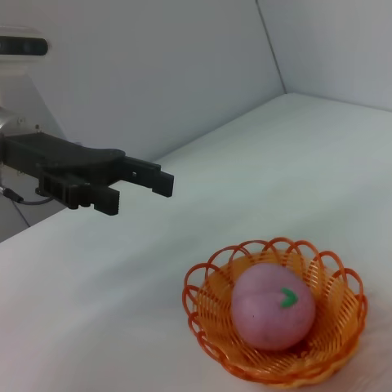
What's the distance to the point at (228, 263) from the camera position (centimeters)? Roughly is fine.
48
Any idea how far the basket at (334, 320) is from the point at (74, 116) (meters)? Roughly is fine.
0.58
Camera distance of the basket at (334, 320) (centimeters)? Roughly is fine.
38
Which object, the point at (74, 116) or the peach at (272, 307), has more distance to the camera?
point at (74, 116)
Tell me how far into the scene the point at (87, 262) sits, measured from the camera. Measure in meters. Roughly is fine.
0.65
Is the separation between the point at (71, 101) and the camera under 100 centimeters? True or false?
true
